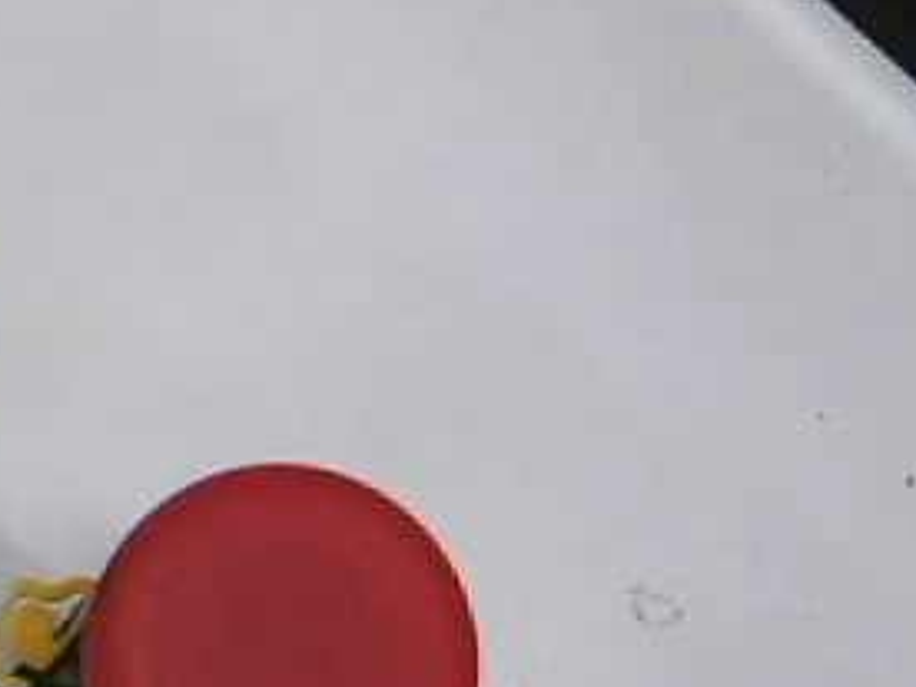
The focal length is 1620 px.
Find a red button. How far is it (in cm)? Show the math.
Position in the image: (283, 638)
Endpoints: (84, 665), (476, 665)
Size in the image = 476 - 84 = 392 px
Actual size: about 3.8 cm
Distance = focal length * actual size / size in the image = 1620 * 3.8 / 392 = 15.7 cm
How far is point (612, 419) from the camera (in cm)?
26.0
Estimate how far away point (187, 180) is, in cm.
24.1
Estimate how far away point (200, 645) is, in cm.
15.0
